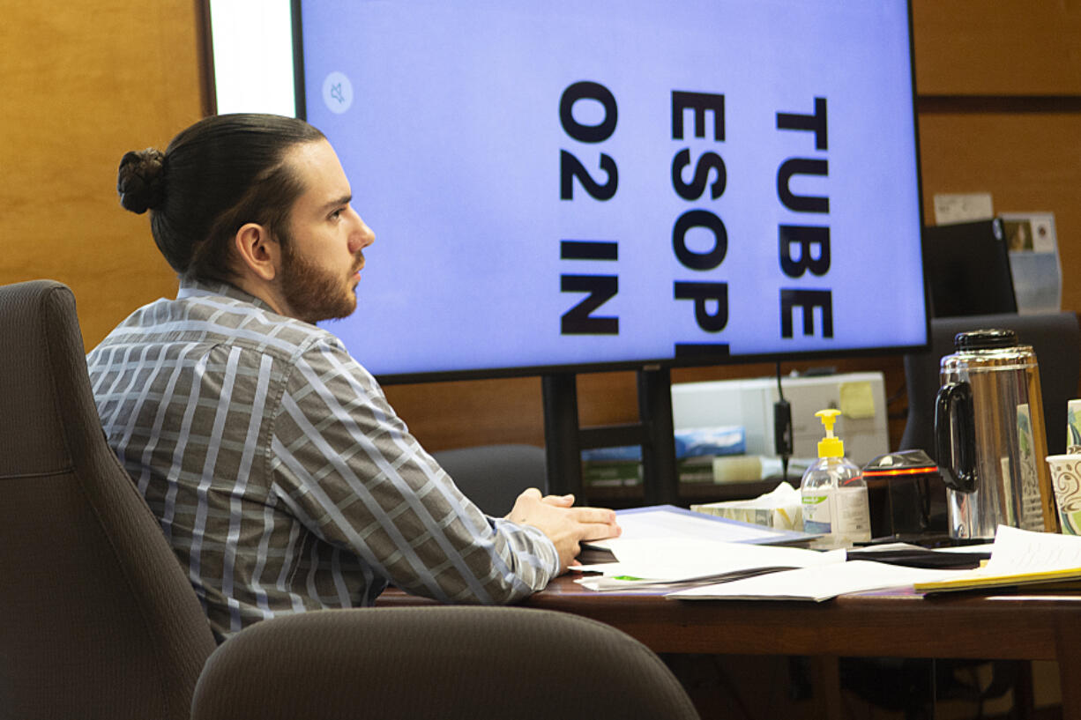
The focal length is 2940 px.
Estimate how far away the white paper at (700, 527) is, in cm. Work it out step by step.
Edges: (621, 527), (809, 535)
Physical size parallel to the image plane ≈ 21.3 cm
Apparent size = √((809 - 621)² + (535 - 527)²) = 188 px
Depth = focal length × physical size / apparent size = 2940 × 21.3 / 188 = 333.1 cm
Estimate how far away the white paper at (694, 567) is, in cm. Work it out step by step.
Edges: (582, 565), (830, 564)
Physical size parallel to the image plane ≈ 26.3 cm
Apparent size = √((830 - 582)² + (565 - 564)²) = 248 px
Depth = focal length × physical size / apparent size = 2940 × 26.3 / 248 = 311.8 cm
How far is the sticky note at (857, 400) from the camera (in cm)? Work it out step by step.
Edges: (857, 380), (857, 419)
Physical size parallel to the image plane ≈ 6.5 cm
Apparent size = 419 - 380 = 39 px
Depth = focal length × physical size / apparent size = 2940 × 6.5 / 39 = 490.0 cm
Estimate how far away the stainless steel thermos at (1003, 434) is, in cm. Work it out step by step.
Edges: (969, 331), (992, 539)
Physical size parallel to the image plane ≈ 22.7 cm
Apparent size = √((992 - 969)² + (539 - 331)²) = 209 px
Depth = focal length × physical size / apparent size = 2940 × 22.7 / 209 = 319.3 cm
